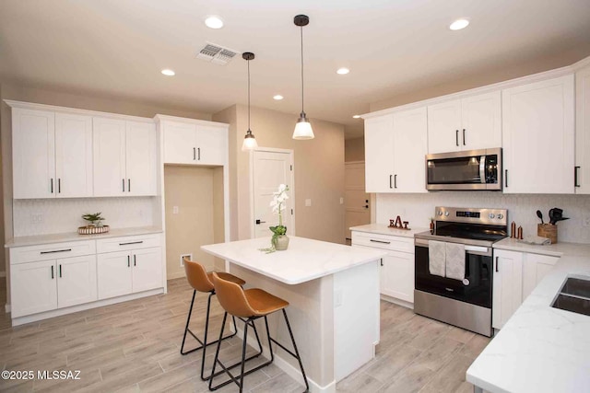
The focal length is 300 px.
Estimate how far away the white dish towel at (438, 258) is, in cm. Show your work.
Edge pixels: (436, 240), (436, 275)
True size ~ 36.9 cm
Size in the image = 275 - 240 = 35 px
Depth = focal length * true size / size in the image = 300 * 36.9 / 35 = 316.3 cm
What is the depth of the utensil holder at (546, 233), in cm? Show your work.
Edge pixels: (551, 223), (551, 243)
True size ~ 18.8 cm
Size in the image = 243 - 223 = 20 px
Depth = focal length * true size / size in the image = 300 * 18.8 / 20 = 282.0 cm
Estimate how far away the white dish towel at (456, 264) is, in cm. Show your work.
Edge pixels: (455, 243), (455, 279)
True size ~ 36.3 cm
Size in the image = 279 - 243 = 36 px
Depth = focal length * true size / size in the image = 300 * 36.3 / 36 = 302.5 cm
